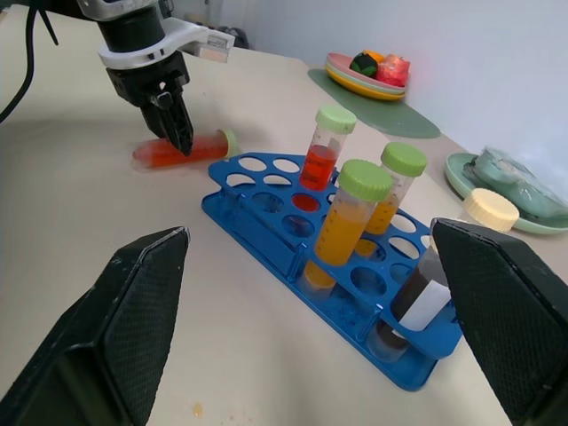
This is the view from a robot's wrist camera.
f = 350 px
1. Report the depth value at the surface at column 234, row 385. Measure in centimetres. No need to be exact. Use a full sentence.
Measured from the camera, the surface at column 234, row 385 is 22 centimetres away.
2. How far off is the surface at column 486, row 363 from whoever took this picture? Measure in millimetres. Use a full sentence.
The distance between the lens and the surface at column 486, row 363 is 75 millimetres.
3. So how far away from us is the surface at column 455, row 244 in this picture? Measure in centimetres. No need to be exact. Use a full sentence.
The camera sees the surface at column 455, row 244 at a depth of 9 centimetres.
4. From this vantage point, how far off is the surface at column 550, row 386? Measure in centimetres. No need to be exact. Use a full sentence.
From where the picture was taken, the surface at column 550, row 386 is about 6 centimetres away.
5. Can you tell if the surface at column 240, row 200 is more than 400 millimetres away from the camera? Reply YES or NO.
NO.
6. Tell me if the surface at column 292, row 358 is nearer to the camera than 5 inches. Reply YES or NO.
NO.
